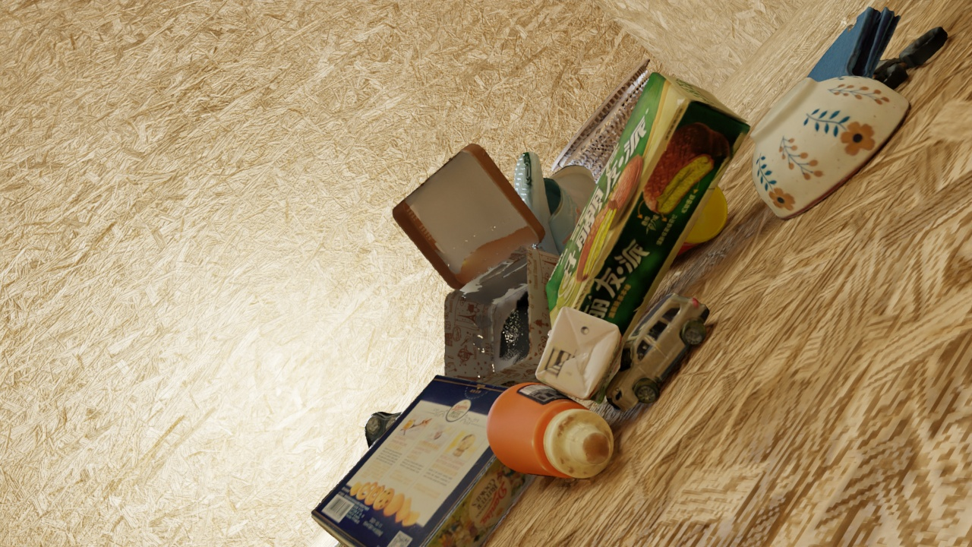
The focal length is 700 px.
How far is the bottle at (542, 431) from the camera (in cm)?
46.8
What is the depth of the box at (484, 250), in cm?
78.8
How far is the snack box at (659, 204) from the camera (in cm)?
61.8
